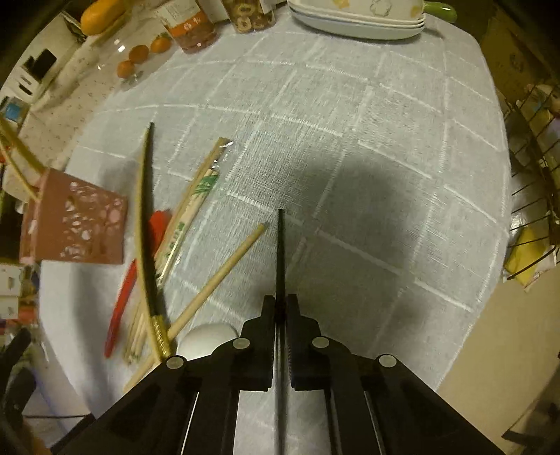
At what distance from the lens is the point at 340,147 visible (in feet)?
0.45

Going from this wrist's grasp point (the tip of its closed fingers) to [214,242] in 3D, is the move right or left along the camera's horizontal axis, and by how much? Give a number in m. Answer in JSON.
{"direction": "left", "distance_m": 0.048}

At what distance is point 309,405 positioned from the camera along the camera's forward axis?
0.393ft

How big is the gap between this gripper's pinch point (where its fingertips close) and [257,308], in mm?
18

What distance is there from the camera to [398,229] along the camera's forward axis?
0.12 m

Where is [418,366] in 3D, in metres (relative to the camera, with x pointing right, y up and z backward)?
(0.093, -0.082, -0.108)

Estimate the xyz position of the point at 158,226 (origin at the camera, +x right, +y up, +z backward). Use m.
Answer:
(-0.097, 0.015, -0.151)

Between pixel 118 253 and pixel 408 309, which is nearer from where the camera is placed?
pixel 408 309

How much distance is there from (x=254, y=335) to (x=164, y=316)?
0.345 feet

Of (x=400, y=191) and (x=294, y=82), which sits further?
(x=294, y=82)

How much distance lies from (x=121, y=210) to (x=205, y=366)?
0.18 m

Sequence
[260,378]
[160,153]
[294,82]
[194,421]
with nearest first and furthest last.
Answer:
[194,421] → [260,378] → [294,82] → [160,153]

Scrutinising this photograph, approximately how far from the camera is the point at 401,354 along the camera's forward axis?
11.2 cm

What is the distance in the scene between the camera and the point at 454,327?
0.346ft

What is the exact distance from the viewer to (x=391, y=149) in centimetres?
12.8

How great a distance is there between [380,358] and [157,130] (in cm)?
26.0

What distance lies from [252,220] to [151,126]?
0.17m

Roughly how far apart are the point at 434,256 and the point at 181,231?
0.589 ft

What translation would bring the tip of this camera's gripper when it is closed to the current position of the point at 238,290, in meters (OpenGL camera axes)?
(-0.029, 0.007, -0.010)

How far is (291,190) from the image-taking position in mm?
140

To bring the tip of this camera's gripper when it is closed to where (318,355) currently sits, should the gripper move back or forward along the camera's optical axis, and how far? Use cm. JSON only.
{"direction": "back", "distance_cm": 5.4}

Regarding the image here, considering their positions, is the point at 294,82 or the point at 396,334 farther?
the point at 294,82

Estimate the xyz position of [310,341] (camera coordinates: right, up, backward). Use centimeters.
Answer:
(1.2, -3.9, -8.2)

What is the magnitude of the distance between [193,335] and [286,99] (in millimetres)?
201

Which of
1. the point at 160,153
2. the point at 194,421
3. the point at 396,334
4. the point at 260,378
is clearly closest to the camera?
the point at 194,421

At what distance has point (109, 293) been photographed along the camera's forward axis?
168 millimetres

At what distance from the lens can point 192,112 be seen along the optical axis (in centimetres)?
16.8
